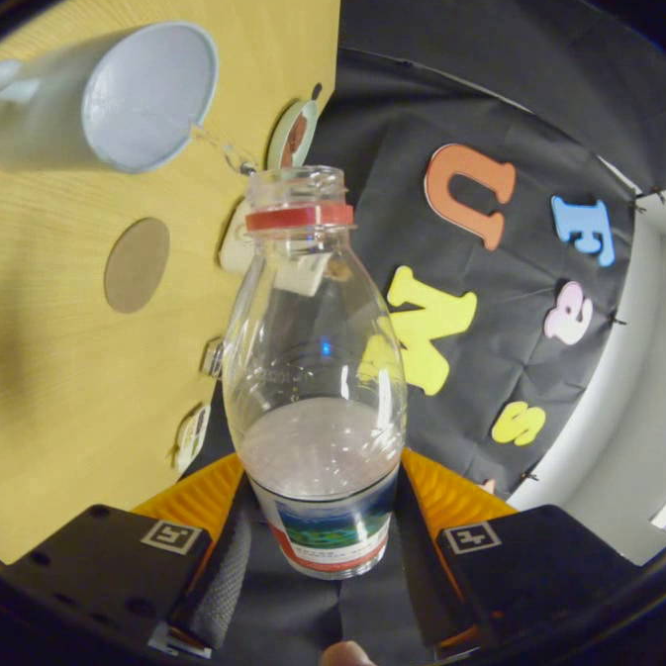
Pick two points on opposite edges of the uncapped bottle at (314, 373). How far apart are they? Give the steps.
Actual size ≈ 5.7 cm
Opposite edges: (221, 392), (401, 356)
Size in pixels = √((401 - 221)² + (392 - 356)²) = 184 px
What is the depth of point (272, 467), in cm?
9.2
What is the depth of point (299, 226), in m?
0.083
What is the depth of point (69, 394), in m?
0.252
